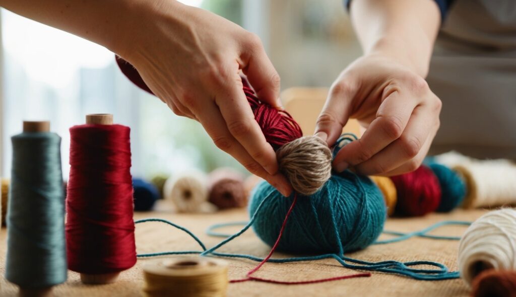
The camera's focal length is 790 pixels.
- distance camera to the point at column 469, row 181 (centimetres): 102.2
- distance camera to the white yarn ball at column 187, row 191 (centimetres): 102.1
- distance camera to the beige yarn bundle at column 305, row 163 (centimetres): 62.1
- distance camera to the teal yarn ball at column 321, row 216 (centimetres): 66.6
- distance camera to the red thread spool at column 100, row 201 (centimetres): 57.4
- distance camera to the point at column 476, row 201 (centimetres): 101.3
